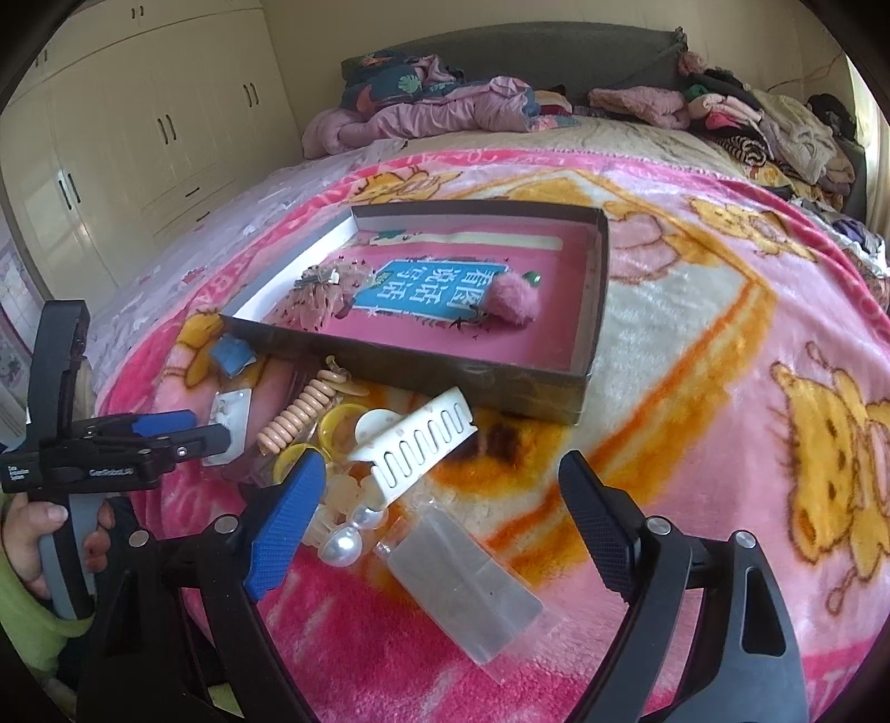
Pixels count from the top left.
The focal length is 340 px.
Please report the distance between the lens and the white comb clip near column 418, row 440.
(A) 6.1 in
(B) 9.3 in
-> A
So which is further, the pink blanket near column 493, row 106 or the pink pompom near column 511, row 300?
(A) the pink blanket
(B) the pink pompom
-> A
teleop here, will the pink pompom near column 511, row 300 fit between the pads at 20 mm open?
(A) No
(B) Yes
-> A
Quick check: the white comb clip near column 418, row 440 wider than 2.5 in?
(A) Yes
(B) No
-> B
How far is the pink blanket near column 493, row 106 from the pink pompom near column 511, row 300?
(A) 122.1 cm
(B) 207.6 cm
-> A
